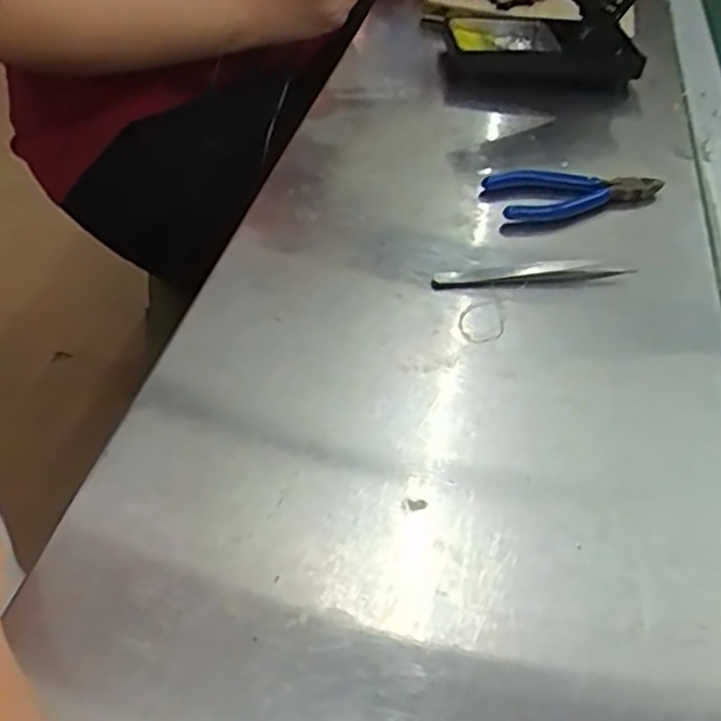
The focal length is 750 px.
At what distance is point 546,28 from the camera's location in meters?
0.645

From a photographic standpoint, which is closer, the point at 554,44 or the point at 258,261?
the point at 258,261

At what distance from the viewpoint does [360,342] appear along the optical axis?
40.9 cm

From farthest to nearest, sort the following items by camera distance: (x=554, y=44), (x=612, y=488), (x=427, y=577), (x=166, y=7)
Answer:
1. (x=166, y=7)
2. (x=554, y=44)
3. (x=612, y=488)
4. (x=427, y=577)

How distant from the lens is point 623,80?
0.636 metres

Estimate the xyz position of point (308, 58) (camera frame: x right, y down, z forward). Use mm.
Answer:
(-47, -274, 680)

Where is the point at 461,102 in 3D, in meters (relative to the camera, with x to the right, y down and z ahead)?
(0.083, -0.212, 0.616)

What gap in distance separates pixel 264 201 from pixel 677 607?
333 mm

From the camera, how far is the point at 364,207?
49.4 centimetres

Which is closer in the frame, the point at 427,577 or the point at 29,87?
the point at 427,577

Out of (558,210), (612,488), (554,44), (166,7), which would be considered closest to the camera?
(612,488)

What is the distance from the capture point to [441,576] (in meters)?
0.312

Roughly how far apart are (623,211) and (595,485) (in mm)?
241

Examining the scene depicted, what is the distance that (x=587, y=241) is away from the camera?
1.589 ft

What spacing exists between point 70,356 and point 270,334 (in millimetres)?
1004

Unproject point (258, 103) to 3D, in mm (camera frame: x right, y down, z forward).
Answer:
(-98, -246, 720)

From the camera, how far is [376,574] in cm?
31.2

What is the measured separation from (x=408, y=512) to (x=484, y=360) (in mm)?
109

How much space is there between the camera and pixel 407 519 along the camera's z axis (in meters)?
0.330

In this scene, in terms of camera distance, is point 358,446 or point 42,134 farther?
point 42,134

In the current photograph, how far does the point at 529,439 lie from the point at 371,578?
0.356ft

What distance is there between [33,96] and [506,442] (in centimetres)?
62.6

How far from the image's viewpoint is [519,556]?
0.321 metres
